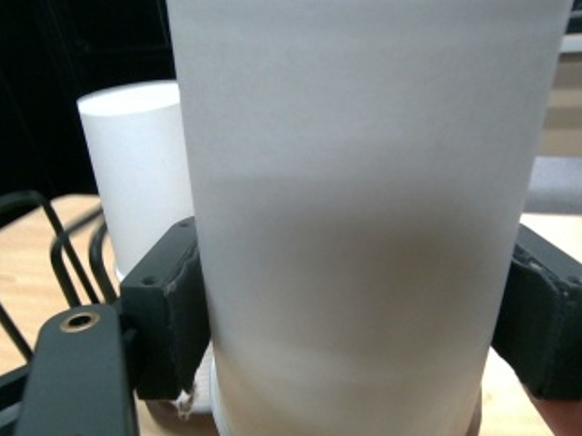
Operator: Please report the distance between the lens and point (66, 366). Use mm. Just the number.
Robot: 56
Operator: Point (59, 184) from the cup @ (364, 218), distance? Use mm. Just the number.
Robot: 1561
Operator: How far away from the viewer does point (235, 322) sit? Use mm. Just the number.
Robot: 69
Operator: So how far away from us is the cup @ (364, 218) in this picture? Use mm. Just the number.
Robot: 52
Operator: How far does the camera sit from point (568, 326)? Use mm. Just the number.
Robot: 66
Operator: depth of point (144, 44) relative to point (342, 282), how much more
Use mm. Just the number.
Robot: 1230
Operator: Which of point (108, 217) and point (59, 184) is the camera farther from?
Robot: point (59, 184)
